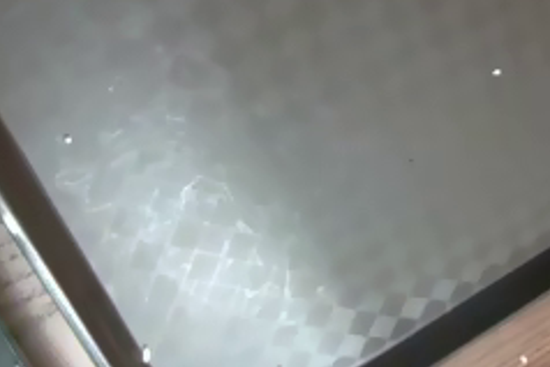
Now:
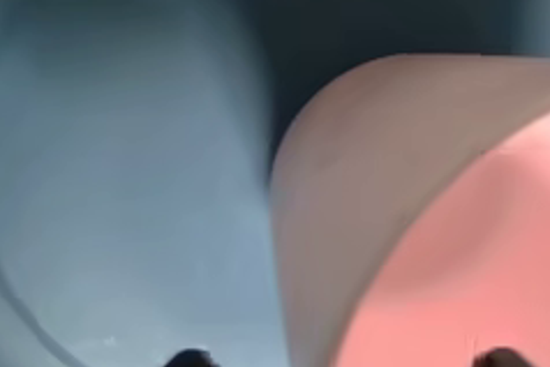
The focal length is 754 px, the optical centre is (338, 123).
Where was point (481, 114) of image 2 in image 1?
out of view
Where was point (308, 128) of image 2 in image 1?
out of view
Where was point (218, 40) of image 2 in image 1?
out of view
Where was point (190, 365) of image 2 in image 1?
on the gripper
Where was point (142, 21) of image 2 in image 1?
out of view
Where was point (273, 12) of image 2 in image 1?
out of view
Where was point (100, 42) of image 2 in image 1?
out of view
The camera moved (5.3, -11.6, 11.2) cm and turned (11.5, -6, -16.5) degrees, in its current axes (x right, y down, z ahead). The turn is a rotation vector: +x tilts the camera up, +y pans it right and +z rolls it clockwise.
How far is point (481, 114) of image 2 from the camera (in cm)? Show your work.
Match in image 1: out of view, so can't triangulate
Depth ~ 8.3 cm
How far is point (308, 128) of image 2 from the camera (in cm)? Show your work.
Match in image 1: out of view, so can't triangulate
Depth ~ 14.1 cm
